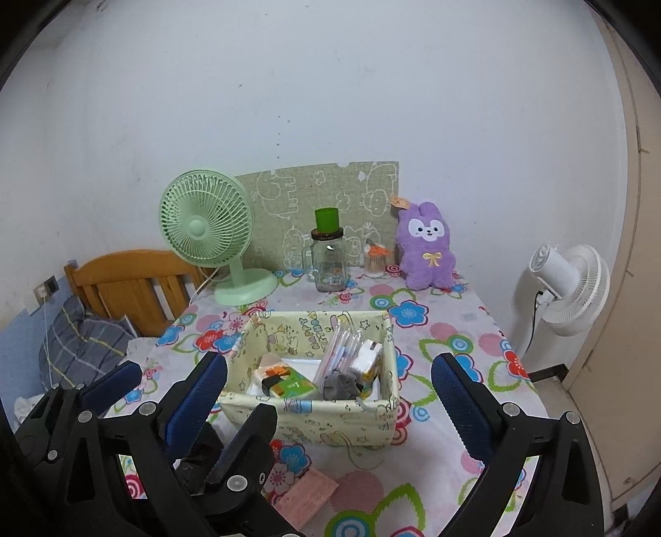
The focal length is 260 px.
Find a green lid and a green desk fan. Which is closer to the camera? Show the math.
Green lid: pixel (326, 217), depth ~ 52.4 cm
Green desk fan: pixel (205, 219), depth ~ 43.4 cm
Depths: 43.4 < 52.4
Answer: green desk fan
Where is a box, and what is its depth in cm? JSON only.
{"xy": [359, 422], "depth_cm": 22.8}
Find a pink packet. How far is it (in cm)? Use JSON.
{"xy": [315, 483], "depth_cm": 21.5}
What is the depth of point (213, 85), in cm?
48.0
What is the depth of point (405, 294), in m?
0.554
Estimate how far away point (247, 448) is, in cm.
7.4
